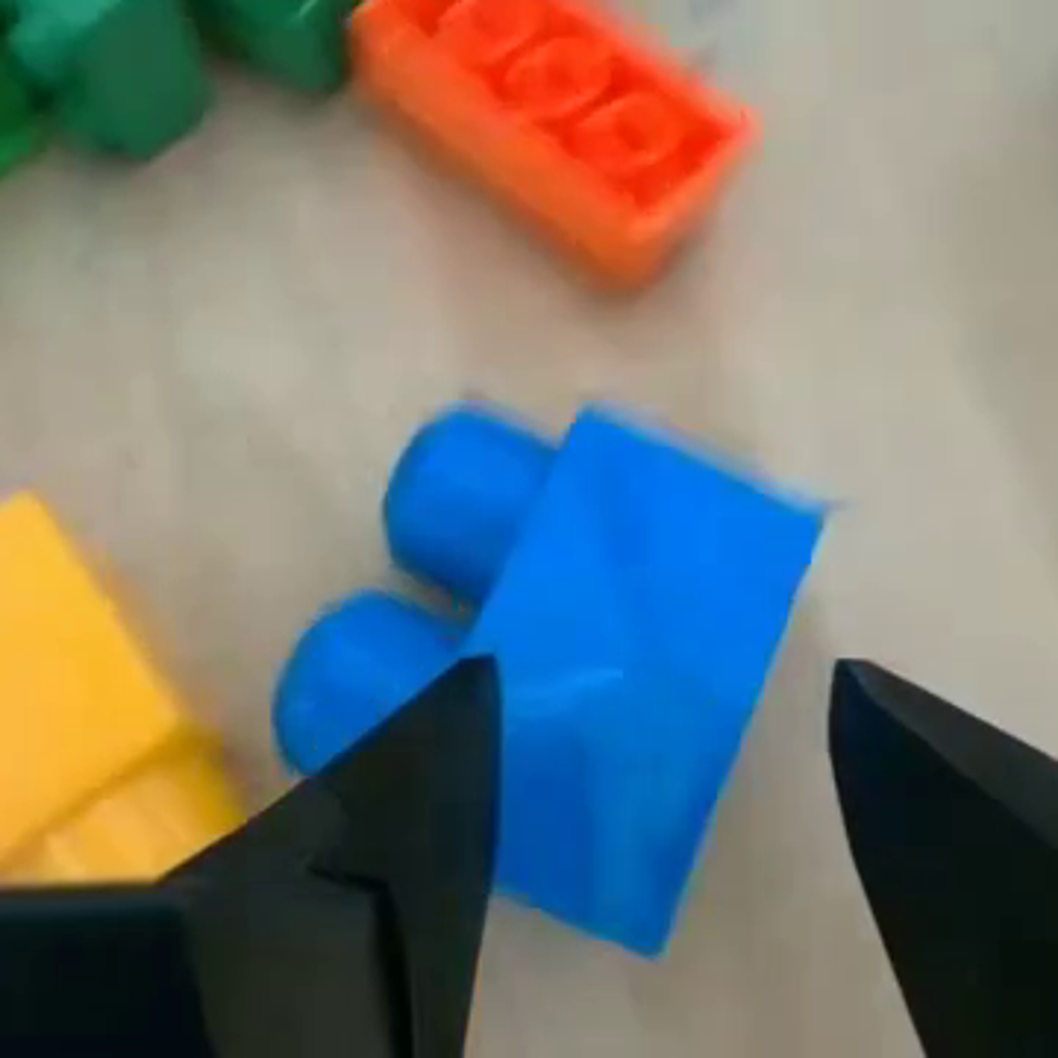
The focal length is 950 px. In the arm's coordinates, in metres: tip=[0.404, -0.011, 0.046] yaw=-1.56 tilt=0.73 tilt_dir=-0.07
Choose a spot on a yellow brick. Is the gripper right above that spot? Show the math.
Yellow brick: pixel (4, 692)
Spot straight below the gripper: (662, 708)
Offset right in the picture ≈ -0.081 m
Offset up in the picture ≈ 0.001 m
Picture right, in the arm's axes = (cos(yaw), sin(yaw)) = (cos(-1.56), sin(-1.56)) = (0.011, -1.000)
Picture up, in the arm's axes = (-sin(yaw), cos(yaw)) = (1.000, 0.011)
Move = offset right * picture right + offset up * picture up = -0.081 * (0.011, -1.000) + 0.001 * (1.000, 0.011) = (0.000, 0.081) m
New position = tip + move = (0.404, -0.011) + (0.000, 0.081) = (0.404, 0.070) m
Length of the move = sqrt(0.000^2 + 0.081^2) = 0.081 m
Lined up (within 0.02 m)? 0.081 >= 0.02, so no
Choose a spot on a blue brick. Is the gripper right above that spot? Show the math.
Blue brick: pixel (609, 662)
Spot straight below the gripper: (662, 708)
Offset right in the picture ≈ -0.006 m
Offset up in the picture ≈ 0.005 m
Picture right, in the arm's axes = (cos(yaw), sin(yaw)) = (cos(-1.56), sin(-1.56)) = (0.011, -1.000)
Picture up, in the arm's axes = (-sin(yaw), cos(yaw)) = (1.000, 0.011)
Move = offset right * picture right + offset up * picture up = -0.006 * (0.011, -1.000) + 0.005 * (1.000, 0.011) = (0.005, 0.006) m
New position = tip + move = (0.404, -0.011) + (0.005, 0.006) = (0.409, -0.005) m
Length of the move = sqrt(0.005^2 + 0.006^2) = 0.008 m
Lined up (within 0.02 m)? 0.008 < 0.02, so yes
